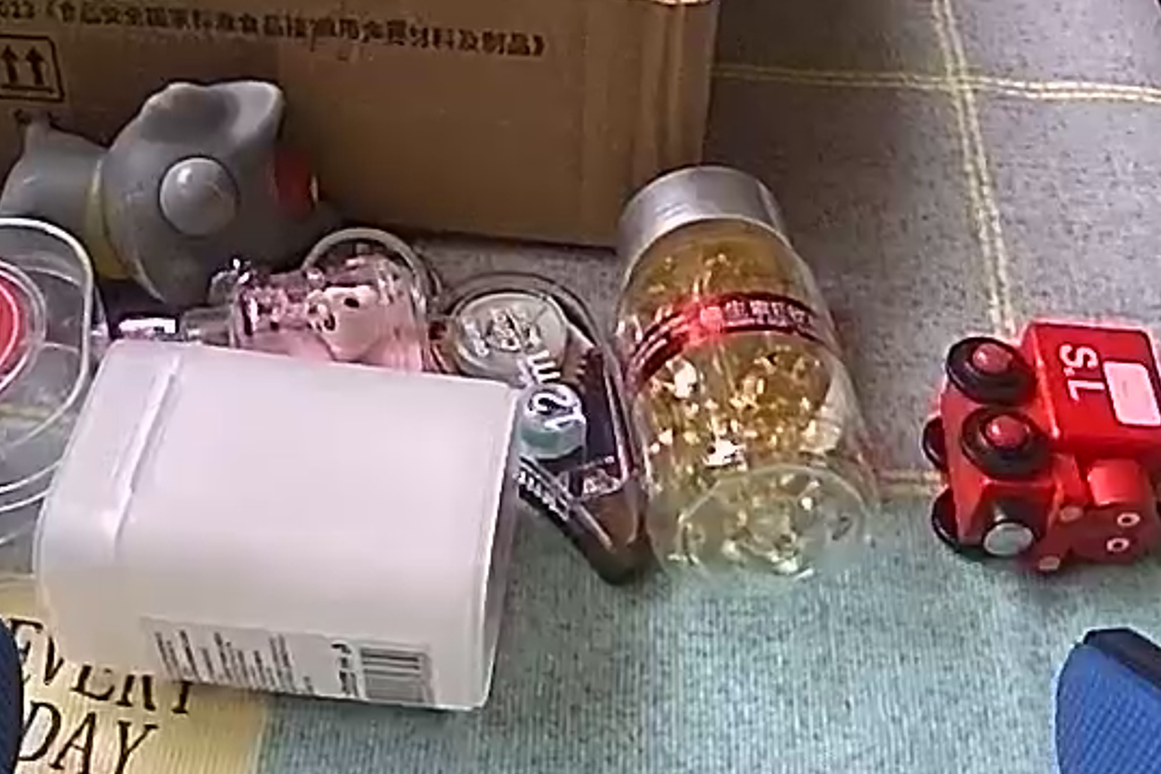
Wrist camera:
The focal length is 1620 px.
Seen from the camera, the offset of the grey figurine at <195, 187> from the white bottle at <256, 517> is 25 mm left, 62 mm up and 65 mm forward.
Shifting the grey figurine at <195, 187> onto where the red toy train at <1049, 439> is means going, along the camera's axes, 180 mm right, 53 mm down and 29 mm back.
